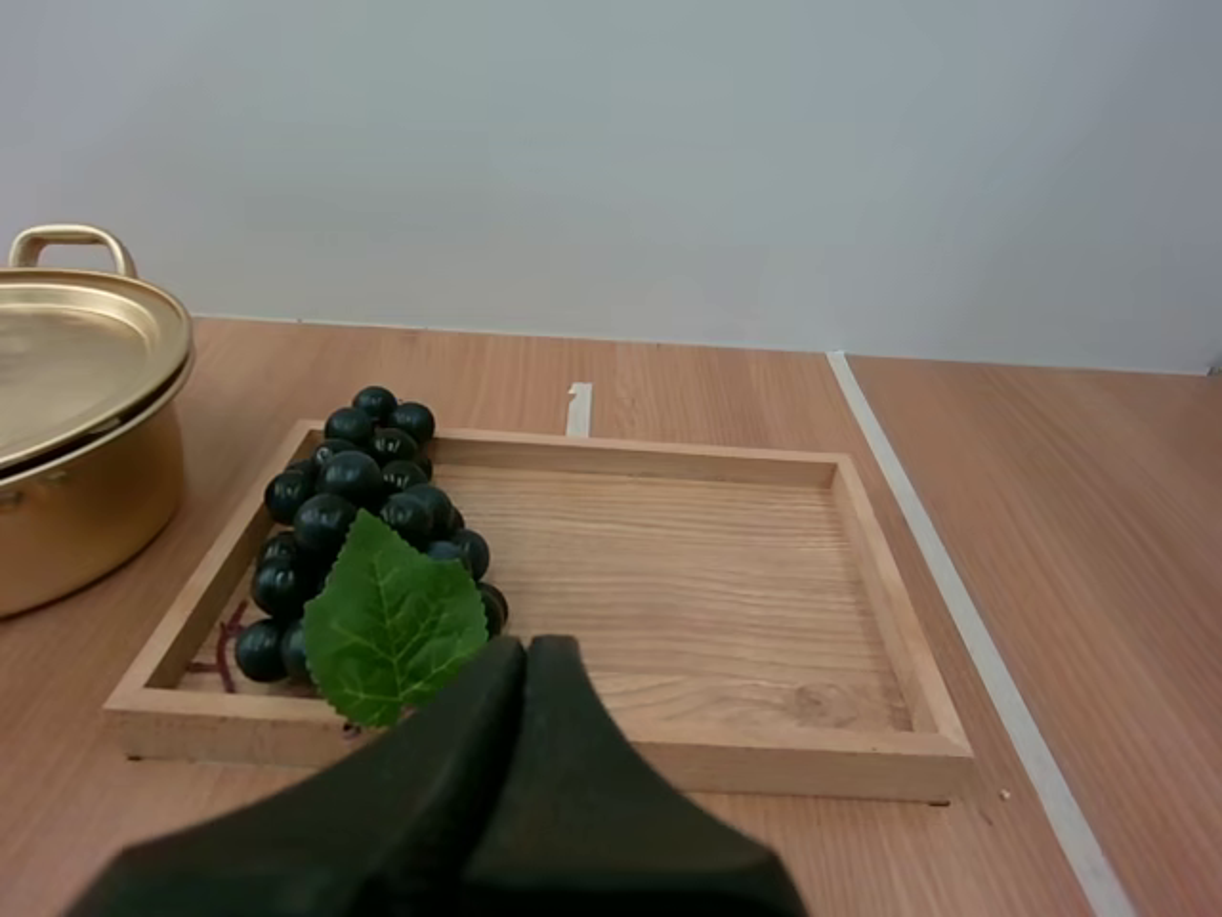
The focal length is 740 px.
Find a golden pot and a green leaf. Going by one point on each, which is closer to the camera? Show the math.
Golden pot: at (96, 344), depth ≈ 29.8 cm
Green leaf: at (392, 629), depth ≈ 22.0 cm
Depths: 22.0 < 29.8
Closer: green leaf
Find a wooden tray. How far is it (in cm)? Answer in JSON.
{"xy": [722, 581], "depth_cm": 29.9}
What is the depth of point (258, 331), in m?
0.470
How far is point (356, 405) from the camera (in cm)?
33.1
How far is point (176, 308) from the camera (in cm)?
31.5
